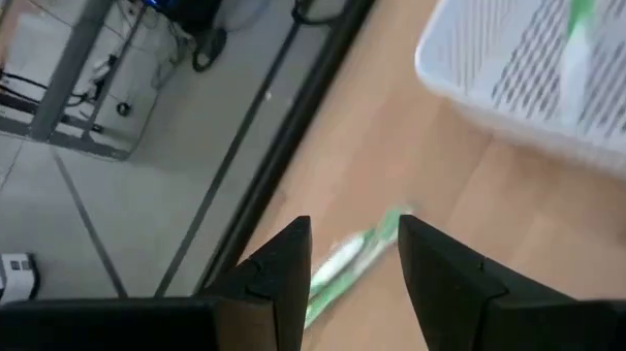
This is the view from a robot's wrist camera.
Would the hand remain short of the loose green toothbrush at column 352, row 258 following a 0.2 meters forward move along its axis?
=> No.
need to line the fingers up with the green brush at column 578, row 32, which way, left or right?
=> Right.
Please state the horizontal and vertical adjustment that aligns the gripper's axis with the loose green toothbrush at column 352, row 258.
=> Right: 13 millimeters, then down: 99 millimeters.
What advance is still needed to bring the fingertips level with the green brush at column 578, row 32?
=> 104 millimeters.
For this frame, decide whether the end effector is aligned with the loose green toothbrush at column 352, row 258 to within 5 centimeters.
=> No.
